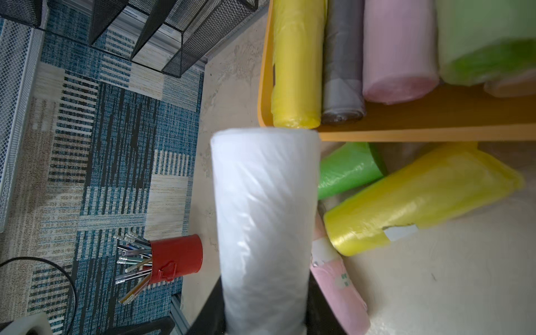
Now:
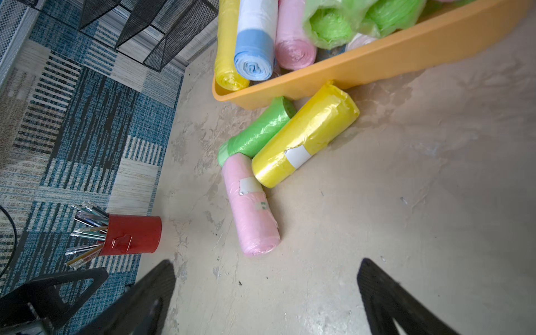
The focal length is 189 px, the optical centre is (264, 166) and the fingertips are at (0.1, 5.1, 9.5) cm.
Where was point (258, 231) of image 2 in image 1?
[348, 323]
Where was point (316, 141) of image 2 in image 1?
[435, 218]
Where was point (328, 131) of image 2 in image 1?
[459, 208]
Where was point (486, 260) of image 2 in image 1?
out of view
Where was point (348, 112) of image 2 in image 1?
[501, 185]
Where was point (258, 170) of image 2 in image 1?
[336, 234]
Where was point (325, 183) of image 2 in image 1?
[438, 263]
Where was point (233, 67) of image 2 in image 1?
[302, 114]
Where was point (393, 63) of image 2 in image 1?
out of view
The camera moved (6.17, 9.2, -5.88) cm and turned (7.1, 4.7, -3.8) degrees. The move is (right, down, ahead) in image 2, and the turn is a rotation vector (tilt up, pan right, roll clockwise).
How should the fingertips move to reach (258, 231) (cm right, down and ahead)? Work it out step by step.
Match in image 1: (348, 323)
Lens distortion: small
With the camera's turn undone = (348, 323) rotated by (-7.1, -4.7, 3.8) degrees = (327, 367)
Shift in y = 367 - 231 = 136 px
Pixels from centre = 367 - 166 = 201 px
Depth = (focal length * move down - pixels from centre * move ahead) / shift = (189 * 9.2 - 201 * (-5.88)) / 136 = (1738.8 - (-1181.88)) / 136 = 2920.68 / 136 = 21.5 cm
Right of the camera ≈ -0.7 cm
Down from the camera ≈ 7.0 cm
Offset = (right, down, depth) - fingertips = (-0.7, 7.0, 21.5) - (0.1, 5.1, 9.5) = (-0.8, 1.9, 12.0) cm
Would the fingertips close on that exact spot? no
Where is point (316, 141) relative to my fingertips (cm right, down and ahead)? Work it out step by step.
Match in image 1: (435, 218)
Lens distortion: small
With the camera's turn undone = (435, 218) rotated by (-7.1, -4.7, 3.8) degrees = (411, 250)
Shift in y = 250 - 141 = 109 px
Pixels from centre = 250 - 166 = 84 px
Depth = (focal length * move down - pixels from centre * move ahead) / shift = (189 * 9.2 - 84 * (-5.88)) / 109 = (1738.8 - (-493.92)) / 109 = 2232.72 / 109 = 20.5 cm
Right of the camera ≈ 5.7 cm
Down from the camera ≈ -2.5 cm
Offset = (right, down, depth) - fingertips = (5.7, -2.5, 20.5) - (0.1, 5.1, 9.5) = (5.6, -7.6, 11.0) cm
Would the fingertips close on that exact spot? no
